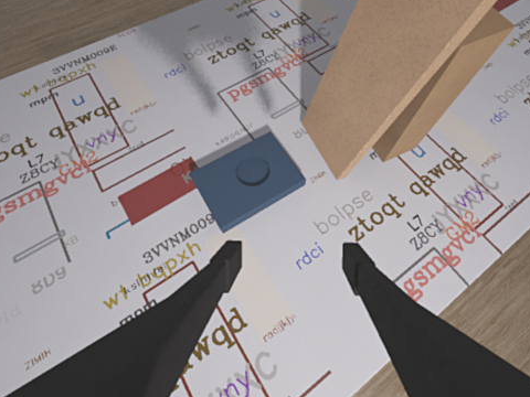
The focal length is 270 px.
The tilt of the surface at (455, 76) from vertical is 0 deg.
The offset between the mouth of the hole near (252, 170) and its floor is 7mm.
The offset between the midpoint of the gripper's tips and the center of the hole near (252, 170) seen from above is 140mm.
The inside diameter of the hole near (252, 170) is 43mm.
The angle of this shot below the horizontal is 68 deg.
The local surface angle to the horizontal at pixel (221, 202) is 0 deg.
